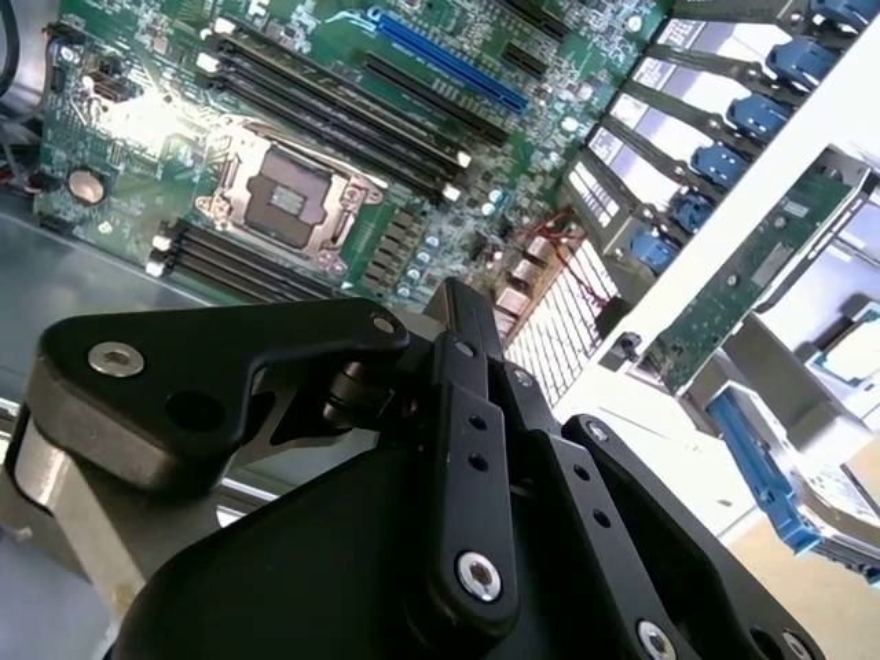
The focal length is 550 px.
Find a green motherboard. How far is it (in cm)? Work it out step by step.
Pixel: (162, 117)
Edge pixels: (41, 154), (574, 154)
Span in the image = 574 - 41 = 533 px
Actual span ≈ 32.1 cm
Distance = focal length * actual span / span in the image = 550 * 32.1 / 533 = 33.1 cm
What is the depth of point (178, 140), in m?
0.32
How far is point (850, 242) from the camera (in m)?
0.34
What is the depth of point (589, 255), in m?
0.30
